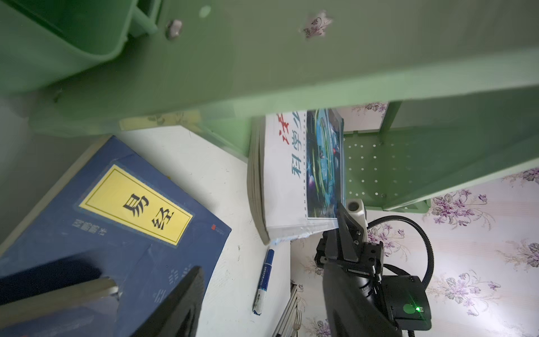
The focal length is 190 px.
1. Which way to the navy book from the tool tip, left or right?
left
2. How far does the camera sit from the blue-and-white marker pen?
447 mm
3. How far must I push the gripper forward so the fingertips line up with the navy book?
46 mm
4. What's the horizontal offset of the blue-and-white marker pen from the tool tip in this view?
right: 6 mm
